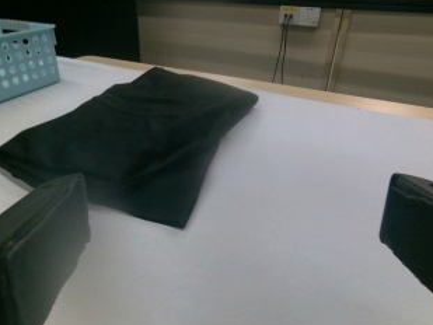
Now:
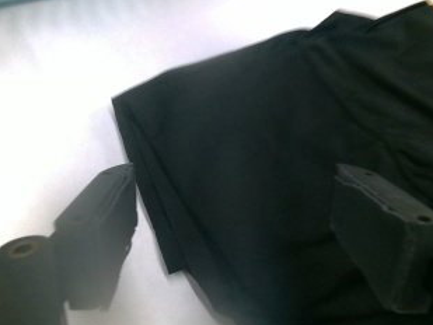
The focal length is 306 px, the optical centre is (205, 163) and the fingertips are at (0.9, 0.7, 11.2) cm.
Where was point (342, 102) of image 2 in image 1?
[126, 111]
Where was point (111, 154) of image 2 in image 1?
out of view
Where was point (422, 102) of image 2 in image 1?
[164, 99]
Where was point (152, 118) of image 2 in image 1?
[18, 148]
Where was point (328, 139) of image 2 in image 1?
[123, 124]
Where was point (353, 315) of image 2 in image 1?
[157, 168]
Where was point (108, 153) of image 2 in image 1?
out of view
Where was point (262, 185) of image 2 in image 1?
[94, 148]
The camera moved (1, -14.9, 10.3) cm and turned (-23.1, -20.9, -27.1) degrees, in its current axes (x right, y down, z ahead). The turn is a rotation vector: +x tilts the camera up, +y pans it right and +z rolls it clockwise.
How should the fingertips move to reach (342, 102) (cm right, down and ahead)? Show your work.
Match in image 1: (126, 111)
Lens distortion: small
With the camera's turn undone = (126, 111) rotated by (23.1, 20.9, 27.1) degrees = (304, -38)
Disparity in y = -38 − 102 = -140 px
Pixels from centre = -38 − 163 = -201 px
Depth = (focal length × move down − pixels from centre × move ahead) / disparity = (306 × (-14.9) − (-201) × 10.3) / (-140) = (-4559.4 − (-2070.3)) / (-140) = -2489.1 / (-140) = 17.8 cm
Right of the camera = (x − centre x) × depth / focal length = (342 − 205) × 17.8 / 306 = 8.0 cm
Down from the camera = (y − centre y) × depth / focal length = (102 − 163) × 17.8 / 306 = -3.5 cm
Offset = (right, down, depth) − fingertips = (8.0, -3.5, 17.8) − (0.9, 0.7, 11.2) = (7.1, -4.2, 6.6) cm
Is that point where the fingertips would close? no
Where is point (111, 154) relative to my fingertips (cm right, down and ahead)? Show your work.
Match in image 1: out of view, so can't triangulate
Estimated depth ≈ 17.4 cm
Right of the camera = (x − centre x) × depth / focal length = (111 − 205) × 17.4 / 306 = -5.3 cm
Down from the camera = (y − centre y) × depth / focal length = (154 − 163) × 17.4 / 306 = -0.5 cm
Offset = (right, down, depth) − fingertips = (-5.3, -0.5, 17.4) − (0.9, 0.7, 11.2) = (-6.2, -1.2, 6.2) cm
Is that point where the fingertips would close? no
